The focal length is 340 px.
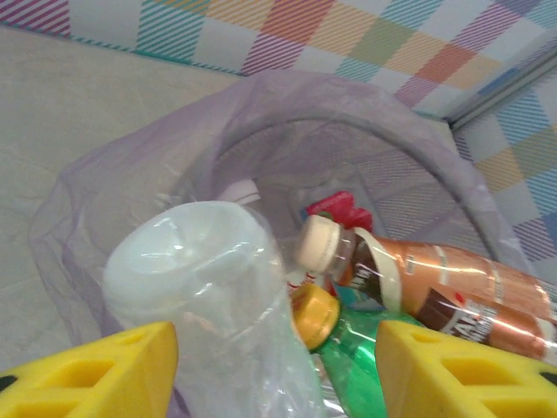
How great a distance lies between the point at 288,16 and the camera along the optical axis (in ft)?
1.70

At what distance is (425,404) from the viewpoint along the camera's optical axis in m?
0.07

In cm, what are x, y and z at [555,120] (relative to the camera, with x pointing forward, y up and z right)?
(71.1, 18.8, 59.3)

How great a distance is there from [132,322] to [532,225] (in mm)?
883

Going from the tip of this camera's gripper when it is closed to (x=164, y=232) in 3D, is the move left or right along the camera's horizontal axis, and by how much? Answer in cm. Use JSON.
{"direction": "left", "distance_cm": 3.9}

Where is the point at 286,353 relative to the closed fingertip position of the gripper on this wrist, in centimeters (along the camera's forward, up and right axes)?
(3.6, -1.9, 0.4)

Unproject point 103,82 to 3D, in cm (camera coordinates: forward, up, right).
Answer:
(47.0, 17.8, -23.7)

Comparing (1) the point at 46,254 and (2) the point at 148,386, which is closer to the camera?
(2) the point at 148,386

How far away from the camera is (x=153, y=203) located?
133mm

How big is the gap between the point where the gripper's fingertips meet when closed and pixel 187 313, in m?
0.03

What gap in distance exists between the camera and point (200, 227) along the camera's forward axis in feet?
0.39

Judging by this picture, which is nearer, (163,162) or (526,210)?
(163,162)

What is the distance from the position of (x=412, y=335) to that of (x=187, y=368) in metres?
0.07

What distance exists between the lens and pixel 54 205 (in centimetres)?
14.3

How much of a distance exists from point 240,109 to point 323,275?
0.348 feet

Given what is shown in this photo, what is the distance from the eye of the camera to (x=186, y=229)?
0.12 m

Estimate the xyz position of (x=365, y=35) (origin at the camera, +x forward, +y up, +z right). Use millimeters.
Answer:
(579, 299, 158)

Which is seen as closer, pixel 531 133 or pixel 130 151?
pixel 130 151

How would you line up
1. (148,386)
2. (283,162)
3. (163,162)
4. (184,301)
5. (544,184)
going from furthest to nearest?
(544,184) > (283,162) > (163,162) > (184,301) > (148,386)

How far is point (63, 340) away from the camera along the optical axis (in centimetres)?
34.4

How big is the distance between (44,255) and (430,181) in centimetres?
25.0

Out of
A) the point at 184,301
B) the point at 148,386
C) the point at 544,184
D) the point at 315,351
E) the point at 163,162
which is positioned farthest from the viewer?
the point at 544,184

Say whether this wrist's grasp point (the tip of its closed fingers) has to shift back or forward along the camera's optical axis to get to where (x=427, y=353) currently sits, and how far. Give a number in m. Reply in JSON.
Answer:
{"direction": "back", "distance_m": 0.023}

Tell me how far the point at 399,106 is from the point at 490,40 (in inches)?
23.01

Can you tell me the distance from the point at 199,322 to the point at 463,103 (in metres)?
0.92

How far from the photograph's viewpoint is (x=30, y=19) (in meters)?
0.45

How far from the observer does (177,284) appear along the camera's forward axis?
4.24 inches
